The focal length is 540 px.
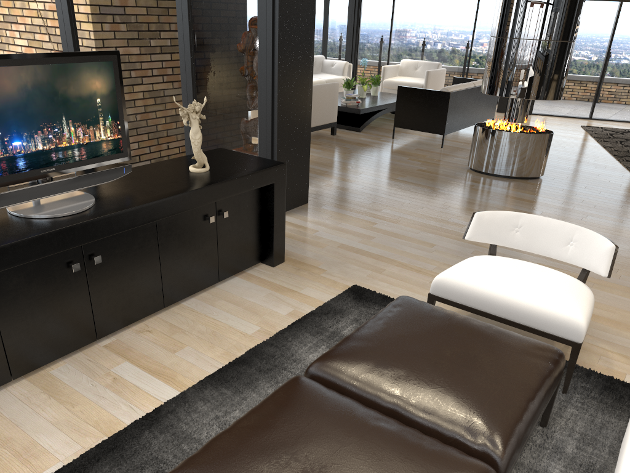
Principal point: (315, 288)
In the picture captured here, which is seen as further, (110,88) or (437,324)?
(110,88)

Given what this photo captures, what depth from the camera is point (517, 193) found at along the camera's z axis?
19.2ft

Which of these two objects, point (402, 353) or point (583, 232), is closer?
point (402, 353)

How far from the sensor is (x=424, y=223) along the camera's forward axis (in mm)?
4895

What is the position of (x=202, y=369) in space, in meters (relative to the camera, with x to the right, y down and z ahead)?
(-0.58, 0.42, 2.81)

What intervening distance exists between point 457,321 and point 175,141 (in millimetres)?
2483

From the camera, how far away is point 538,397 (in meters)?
2.04

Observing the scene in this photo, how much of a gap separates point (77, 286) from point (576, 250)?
2.67 m

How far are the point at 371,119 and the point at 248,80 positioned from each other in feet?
15.3

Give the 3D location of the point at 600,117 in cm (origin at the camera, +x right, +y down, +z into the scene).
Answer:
(551, -328, 1046)

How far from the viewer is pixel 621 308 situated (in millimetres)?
3612

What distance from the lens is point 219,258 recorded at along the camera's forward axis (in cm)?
357

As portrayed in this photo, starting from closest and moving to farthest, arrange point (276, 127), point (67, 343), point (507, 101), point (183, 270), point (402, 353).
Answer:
point (402, 353) → point (67, 343) → point (183, 270) → point (276, 127) → point (507, 101)

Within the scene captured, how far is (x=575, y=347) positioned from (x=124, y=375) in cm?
222

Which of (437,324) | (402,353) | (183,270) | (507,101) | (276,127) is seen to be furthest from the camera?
(507,101)

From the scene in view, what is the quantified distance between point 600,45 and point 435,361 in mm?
10325

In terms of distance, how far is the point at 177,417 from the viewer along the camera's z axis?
2.45 metres

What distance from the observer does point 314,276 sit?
3843 mm

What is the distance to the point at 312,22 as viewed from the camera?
178 inches

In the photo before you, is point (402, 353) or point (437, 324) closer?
point (402, 353)

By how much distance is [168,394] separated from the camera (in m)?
2.62

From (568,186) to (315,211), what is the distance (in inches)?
123

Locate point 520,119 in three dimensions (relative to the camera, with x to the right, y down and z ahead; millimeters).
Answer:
(2318, -1912, 6136)
